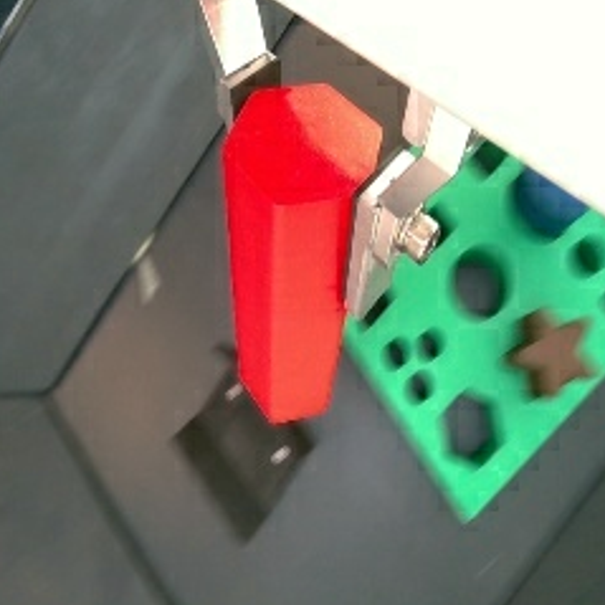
<question>Estimate the real-world distance between point (56, 487) and point (378, 77). Give it in inches. A rough figure will do. Digits only.</question>
<answer>21</answer>
<question>Distance from camera: which is greater, point (56, 487) or point (229, 79)?</question>
<answer>point (56, 487)</answer>
<question>how far away is point (378, 77) from the camera in this shot
Give it in inches. A rough figure will do. Digits only.</question>
<answer>18</answer>
<question>Please report the distance between the lens and point (87, 135). Give it in inches. A rough figure will do. Digits only.</question>
<answer>18</answer>
<question>How far does point (94, 568) lie from the point of view of this shot in inches? A rough figure will do. Digits only.</question>
<answer>17</answer>
<question>10in: is point (360, 378) farther than that from the camera? Reply YES or NO.</question>
<answer>YES</answer>
<question>Depth of point (411, 264) from the viewer in inches? A rough figure will do. Digits only.</question>
<answer>15</answer>
